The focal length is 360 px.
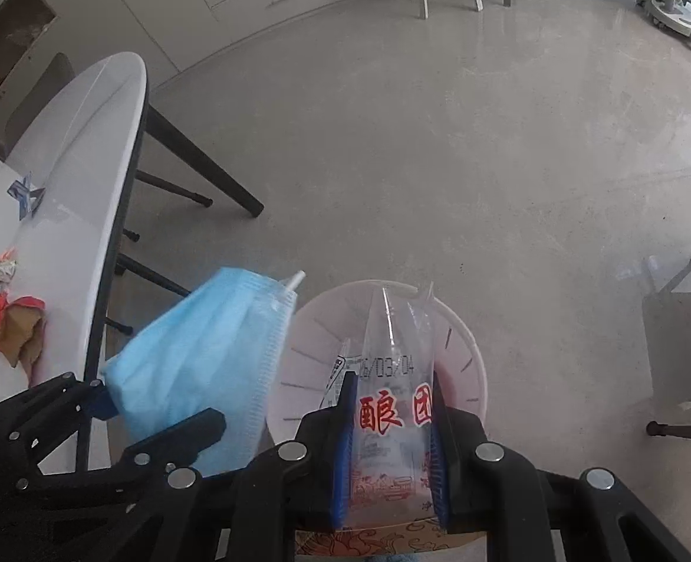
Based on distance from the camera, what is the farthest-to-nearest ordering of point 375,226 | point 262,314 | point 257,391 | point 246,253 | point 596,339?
1. point 246,253
2. point 375,226
3. point 596,339
4. point 262,314
5. point 257,391

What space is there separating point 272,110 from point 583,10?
163.0cm

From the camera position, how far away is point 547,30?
45.43 inches

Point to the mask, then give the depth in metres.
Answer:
[195, 358], 0.156 metres

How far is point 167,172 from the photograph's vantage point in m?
1.497

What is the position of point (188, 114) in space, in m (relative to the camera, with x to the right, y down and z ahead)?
(-0.839, -0.859, 1.636)

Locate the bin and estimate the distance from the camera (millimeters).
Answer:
(461, 352), 379 millimeters

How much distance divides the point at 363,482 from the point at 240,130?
5.154ft

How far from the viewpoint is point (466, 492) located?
65mm

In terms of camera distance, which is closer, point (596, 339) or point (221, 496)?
point (221, 496)

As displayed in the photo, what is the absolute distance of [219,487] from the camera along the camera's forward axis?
0.234ft

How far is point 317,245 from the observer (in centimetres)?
107.5

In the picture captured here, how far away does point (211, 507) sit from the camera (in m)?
0.065

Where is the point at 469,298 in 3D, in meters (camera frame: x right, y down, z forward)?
(0.310, 0.043, 0.876)

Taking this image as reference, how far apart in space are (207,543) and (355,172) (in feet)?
3.755

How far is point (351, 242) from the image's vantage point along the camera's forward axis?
1.040 m

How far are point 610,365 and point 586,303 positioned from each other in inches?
6.78

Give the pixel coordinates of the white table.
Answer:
(66, 180)

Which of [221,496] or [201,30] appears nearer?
[221,496]

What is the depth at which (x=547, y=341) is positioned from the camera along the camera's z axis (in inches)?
30.52
